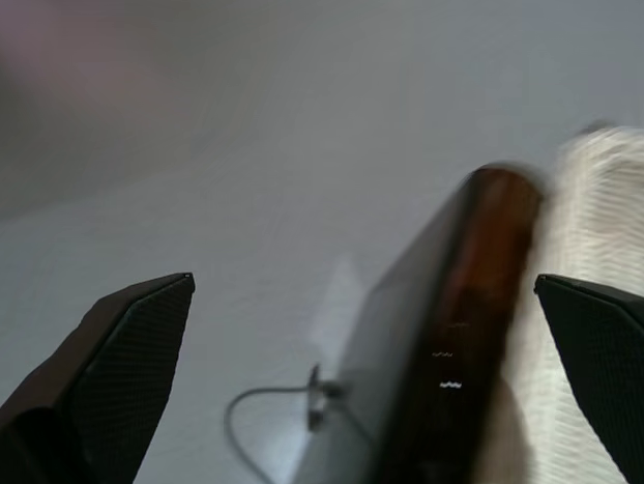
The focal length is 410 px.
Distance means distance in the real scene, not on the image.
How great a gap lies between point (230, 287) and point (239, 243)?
78mm

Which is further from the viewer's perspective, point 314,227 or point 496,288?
point 314,227

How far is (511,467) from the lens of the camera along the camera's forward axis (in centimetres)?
15.3

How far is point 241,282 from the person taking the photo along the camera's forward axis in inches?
24.95

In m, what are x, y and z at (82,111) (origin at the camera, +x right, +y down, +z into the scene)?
(-0.491, -0.267, 0.824)

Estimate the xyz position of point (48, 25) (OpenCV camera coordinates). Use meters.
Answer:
(-0.654, -0.518, 0.963)

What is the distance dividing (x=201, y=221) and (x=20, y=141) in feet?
1.459

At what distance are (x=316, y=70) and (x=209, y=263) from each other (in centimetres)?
45.3

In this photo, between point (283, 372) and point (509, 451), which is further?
point (283, 372)

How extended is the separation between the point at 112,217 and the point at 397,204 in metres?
0.492

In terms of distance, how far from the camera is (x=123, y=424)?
0.075 meters

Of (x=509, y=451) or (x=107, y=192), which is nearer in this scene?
(x=509, y=451)

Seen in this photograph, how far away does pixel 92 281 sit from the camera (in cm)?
65.2

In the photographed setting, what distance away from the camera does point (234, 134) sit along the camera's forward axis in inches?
30.26

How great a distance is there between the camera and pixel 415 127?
745 millimetres

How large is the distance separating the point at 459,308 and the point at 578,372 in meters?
0.142

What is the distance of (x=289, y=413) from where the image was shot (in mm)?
544

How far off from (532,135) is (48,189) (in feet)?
2.906

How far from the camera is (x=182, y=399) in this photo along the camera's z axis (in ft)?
1.834

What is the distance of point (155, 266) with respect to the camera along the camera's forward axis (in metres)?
0.656

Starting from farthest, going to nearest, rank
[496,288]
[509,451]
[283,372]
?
[283,372], [496,288], [509,451]

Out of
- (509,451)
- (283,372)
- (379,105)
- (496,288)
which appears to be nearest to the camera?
(509,451)

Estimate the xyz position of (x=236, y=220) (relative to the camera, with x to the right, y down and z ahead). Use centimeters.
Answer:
(-14.4, -3.6, 68.4)
